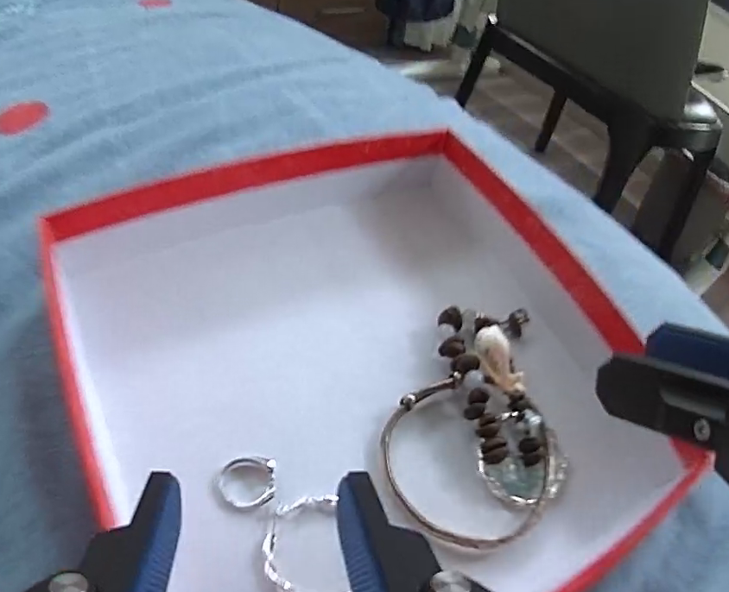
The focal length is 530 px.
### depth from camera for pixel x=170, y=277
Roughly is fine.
about 0.22 m

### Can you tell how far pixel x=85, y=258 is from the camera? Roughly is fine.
about 0.21 m

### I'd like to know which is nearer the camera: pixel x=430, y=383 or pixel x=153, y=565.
pixel x=153, y=565

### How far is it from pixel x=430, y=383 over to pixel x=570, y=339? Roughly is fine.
about 0.07 m

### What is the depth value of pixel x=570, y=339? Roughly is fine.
about 0.23 m

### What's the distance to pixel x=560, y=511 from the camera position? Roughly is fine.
about 0.18 m

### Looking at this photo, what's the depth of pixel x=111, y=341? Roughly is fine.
about 0.20 m

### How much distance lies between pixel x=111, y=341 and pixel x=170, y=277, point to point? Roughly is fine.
about 0.04 m

